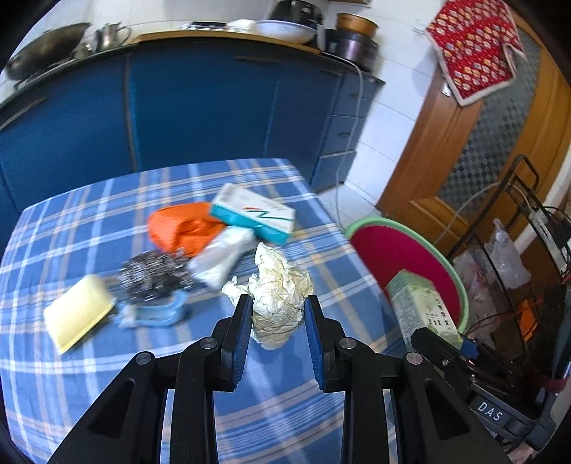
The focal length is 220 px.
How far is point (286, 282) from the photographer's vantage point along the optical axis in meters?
0.111

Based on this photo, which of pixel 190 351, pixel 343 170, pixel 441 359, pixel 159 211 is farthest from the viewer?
pixel 343 170

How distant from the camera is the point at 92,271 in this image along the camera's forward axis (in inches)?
6.97

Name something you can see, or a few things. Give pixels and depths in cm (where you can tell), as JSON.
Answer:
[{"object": "wire rack", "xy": [528, 250]}, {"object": "teal-white box", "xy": [253, 215], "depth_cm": 22.9}, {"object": "orange bag", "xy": [178, 228], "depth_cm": 18.7}, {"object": "white plastic wrap", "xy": [220, 253], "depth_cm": 19.7}, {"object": "carton", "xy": [421, 307], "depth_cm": 15.5}, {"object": "yellow sponge", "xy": [75, 314]}]

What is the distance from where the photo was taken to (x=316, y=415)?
0.443 feet

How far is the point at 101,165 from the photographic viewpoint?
387mm

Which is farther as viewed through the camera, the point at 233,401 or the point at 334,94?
the point at 334,94

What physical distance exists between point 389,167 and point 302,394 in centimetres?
135.4

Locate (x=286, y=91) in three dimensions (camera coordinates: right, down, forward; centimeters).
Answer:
(2.2, -53.2, 63.6)

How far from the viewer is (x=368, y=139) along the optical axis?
118.3cm

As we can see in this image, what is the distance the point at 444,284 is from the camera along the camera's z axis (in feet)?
1.044

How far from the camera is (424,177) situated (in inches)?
38.83

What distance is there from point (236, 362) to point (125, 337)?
14.9cm

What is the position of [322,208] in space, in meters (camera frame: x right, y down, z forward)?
(0.060, -0.051, 0.309)

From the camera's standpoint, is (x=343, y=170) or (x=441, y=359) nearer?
(x=441, y=359)

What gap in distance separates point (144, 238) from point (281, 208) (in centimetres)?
16.8

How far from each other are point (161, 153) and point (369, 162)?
3.938 ft

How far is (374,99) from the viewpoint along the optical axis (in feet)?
3.299
